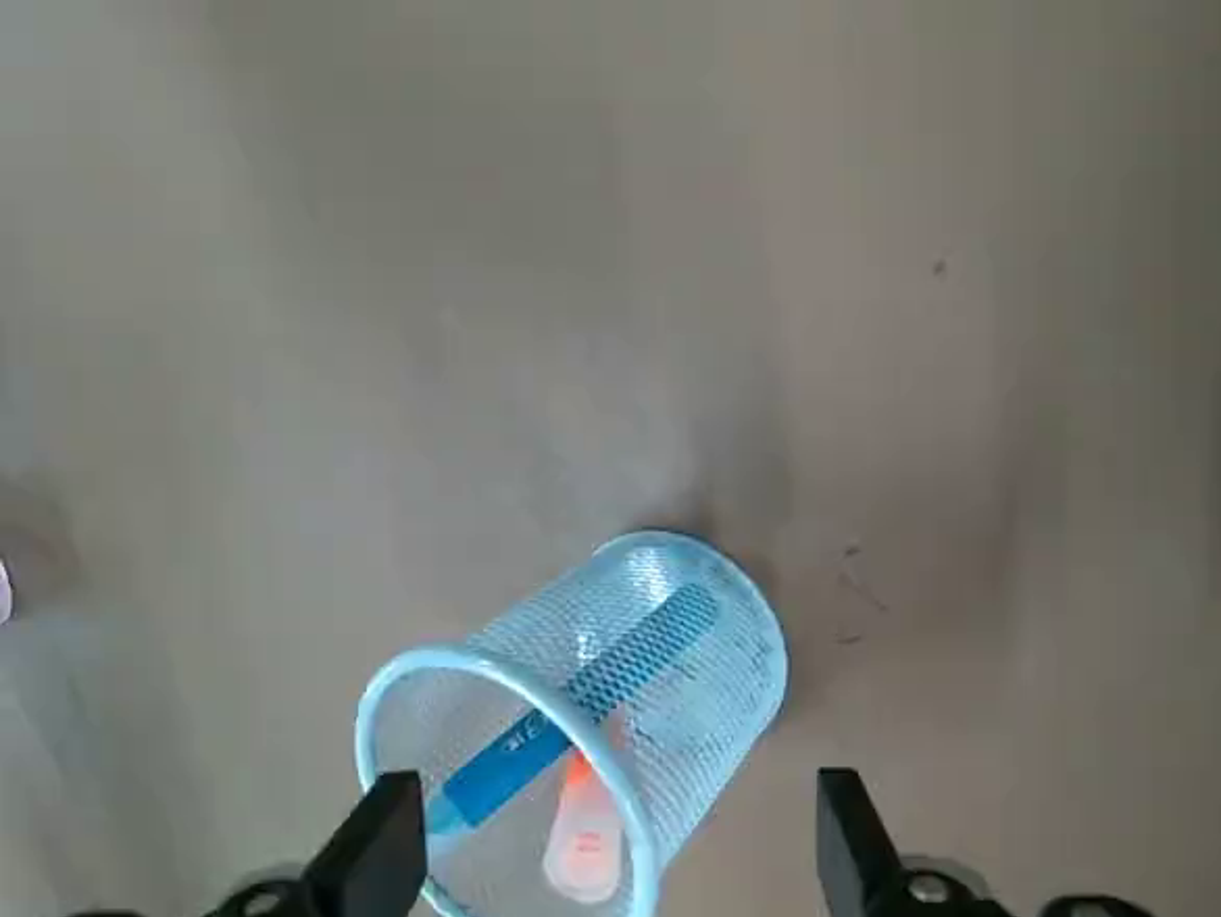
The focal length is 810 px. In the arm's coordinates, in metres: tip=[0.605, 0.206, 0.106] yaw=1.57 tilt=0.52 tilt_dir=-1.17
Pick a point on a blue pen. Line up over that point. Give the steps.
Blue pen: at (592, 699)
Where the gripper would land: (806, 583)
Gap right in the picture ≈ -0.024 m
Gap up in the picture ≈ -0.001 m
Picture right, in the arm's axes = (cos(yaw), sin(yaw)) = (cos(1.57), sin(1.57)) = (0.001, 1.000)
Picture up, in the arm's axes = (-sin(yaw), cos(yaw)) = (-1.000, 0.001)
Move = gap right × picture right + gap up × picture up = -0.024 × (0.001, 1.000) + (-0.001) × (-1.000, 0.001) = (0.001, -0.024) m
New position = tip + move = (0.605, 0.206) + (0.001, -0.024) = (0.606, 0.182) m
Length of the move = √(0.001² + (-0.024)²) = 0.024 m
Already lined up (within 0.02 m)? 0.024 ≥ 0.02, so no
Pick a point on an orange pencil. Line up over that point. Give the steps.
Orange pencil: at (584, 815)
Where the gripper would land: (806, 583)
Gap right in the picture ≈ -0.047 m
Gap up in the picture ≈ -0.061 m
Picture right, in the arm's axes = (cos(yaw), sin(yaw)) = (cos(1.57), sin(1.57)) = (0.001, 1.000)
Picture up, in the arm's axes = (-sin(yaw), cos(yaw)) = (-1.000, 0.001)
Move = gap right × picture right + gap up × picture up = -0.047 × (0.001, 1.000) + (-0.061) × (-1.000, 0.001) = (0.061, -0.047) m
New position = tip + move = (0.605, 0.206) + (0.061, -0.047) = (0.666, 0.159) m
Length of the move = √(0.061² + (-0.047)²) = 0.077 m
Already lined up (within 0.02 m)? 0.077 ≥ 0.02, so no
